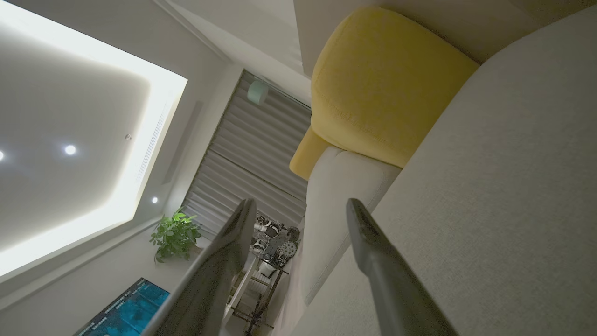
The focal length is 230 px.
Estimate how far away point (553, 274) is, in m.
0.162
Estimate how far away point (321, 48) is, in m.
1.106
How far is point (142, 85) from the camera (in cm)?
250.3
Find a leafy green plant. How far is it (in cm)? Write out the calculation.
Pixel: (175, 234)
Edges: (152, 243), (198, 230)
Size in pixels = sqrt((198 - 152)^2 + (243 - 230)^2) = 48 px
Real size: about 68.1 cm
Distance = focal length * real size / size in pixels = 230 * 68.1 / 48 = 326.3 cm
